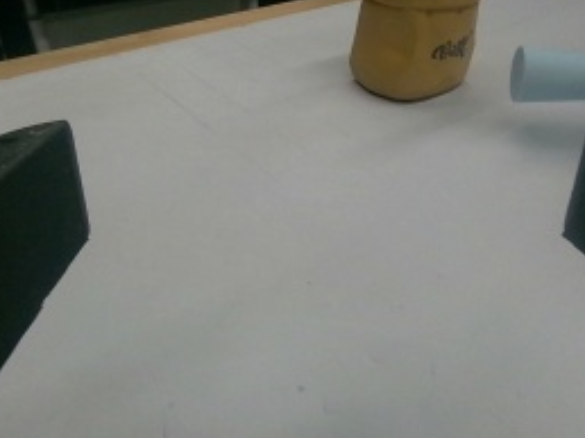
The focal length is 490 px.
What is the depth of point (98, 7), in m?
1.607
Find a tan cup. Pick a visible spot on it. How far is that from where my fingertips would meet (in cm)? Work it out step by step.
Where the fingertips would meet: pixel (324, 149), depth ≈ 10.8 cm
Tan cup: pixel (413, 46), depth ≈ 30.0 cm
Ahead = object depth - fingertip depth = 30.0 - 10.8 = 19.2 cm
Right of the fingertips ≈ 6.3 cm
Down from the fingertips ≈ -7.1 cm
Distance = sqrt(ahead^2 + right^2 + down^2) = sqrt(19.2^2 + 6.3^2 + (-7.1)^2) = 21.4 cm
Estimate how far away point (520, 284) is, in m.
0.192
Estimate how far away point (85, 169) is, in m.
0.258
